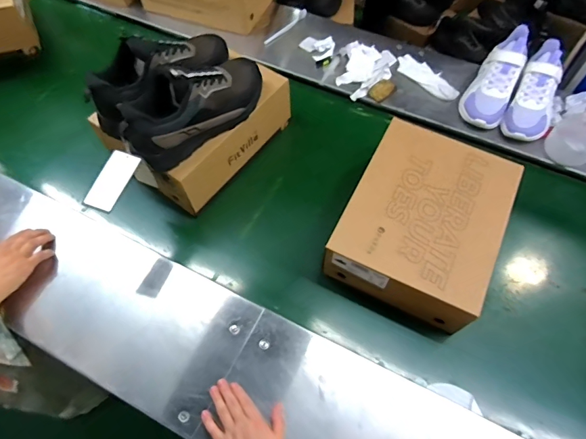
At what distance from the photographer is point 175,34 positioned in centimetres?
115.0

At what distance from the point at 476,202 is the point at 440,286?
0.18m

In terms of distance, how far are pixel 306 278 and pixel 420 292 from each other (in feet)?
0.72

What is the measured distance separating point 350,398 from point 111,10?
1.21 m

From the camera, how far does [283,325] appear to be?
27.51 inches

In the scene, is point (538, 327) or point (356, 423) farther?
point (538, 327)

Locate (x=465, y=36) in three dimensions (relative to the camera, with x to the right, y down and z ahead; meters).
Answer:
(0.767, -0.818, 1.790)

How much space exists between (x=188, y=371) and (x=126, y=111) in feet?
1.44

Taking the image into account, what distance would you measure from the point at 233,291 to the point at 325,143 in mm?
384

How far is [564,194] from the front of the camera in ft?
2.84

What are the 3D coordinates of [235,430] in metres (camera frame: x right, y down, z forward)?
(-0.085, 0.316, 0.600)

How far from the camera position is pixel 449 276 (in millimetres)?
642

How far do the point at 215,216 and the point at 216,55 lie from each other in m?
0.33

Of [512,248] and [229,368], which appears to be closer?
[229,368]

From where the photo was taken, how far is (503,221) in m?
0.70

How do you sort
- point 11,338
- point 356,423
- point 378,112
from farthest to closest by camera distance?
1. point 378,112
2. point 11,338
3. point 356,423

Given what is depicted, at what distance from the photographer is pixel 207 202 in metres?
0.81

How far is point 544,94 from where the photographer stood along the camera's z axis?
33.05 inches

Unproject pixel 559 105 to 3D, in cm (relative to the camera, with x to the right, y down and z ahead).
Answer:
(59.0, -25.4, 89.0)

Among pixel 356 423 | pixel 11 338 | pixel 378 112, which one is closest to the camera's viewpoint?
pixel 356 423

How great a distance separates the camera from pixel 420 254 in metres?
0.66

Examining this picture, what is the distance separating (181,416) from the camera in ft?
2.08

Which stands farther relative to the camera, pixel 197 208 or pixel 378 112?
pixel 378 112
